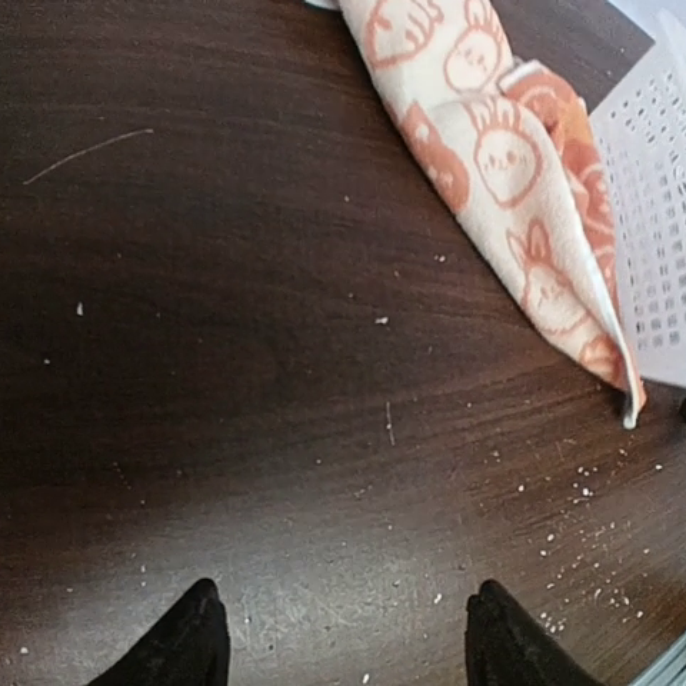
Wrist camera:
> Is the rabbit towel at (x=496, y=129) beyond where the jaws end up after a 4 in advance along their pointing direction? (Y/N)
Y
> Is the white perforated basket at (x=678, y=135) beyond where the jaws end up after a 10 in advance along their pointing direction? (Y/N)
N
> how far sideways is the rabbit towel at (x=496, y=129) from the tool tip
right: 7.6 cm
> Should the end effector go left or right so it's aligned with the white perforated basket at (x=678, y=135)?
right
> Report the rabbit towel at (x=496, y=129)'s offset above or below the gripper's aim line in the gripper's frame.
up: 10.3 cm
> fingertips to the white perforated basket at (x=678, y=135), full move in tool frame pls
right: 19.2 cm; up: 11.7 cm; forward: 18.5 cm
